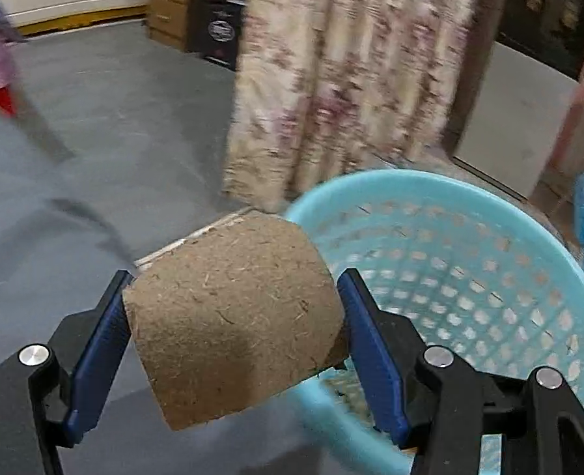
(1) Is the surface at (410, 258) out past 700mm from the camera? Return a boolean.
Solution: False
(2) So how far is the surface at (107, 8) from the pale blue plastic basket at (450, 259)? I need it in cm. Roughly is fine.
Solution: 271
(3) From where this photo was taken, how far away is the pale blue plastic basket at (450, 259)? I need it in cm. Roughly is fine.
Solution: 35
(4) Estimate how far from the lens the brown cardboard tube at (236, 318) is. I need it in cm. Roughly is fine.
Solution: 10
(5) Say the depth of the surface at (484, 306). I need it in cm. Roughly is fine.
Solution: 34
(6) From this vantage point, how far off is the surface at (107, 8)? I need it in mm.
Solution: 2147
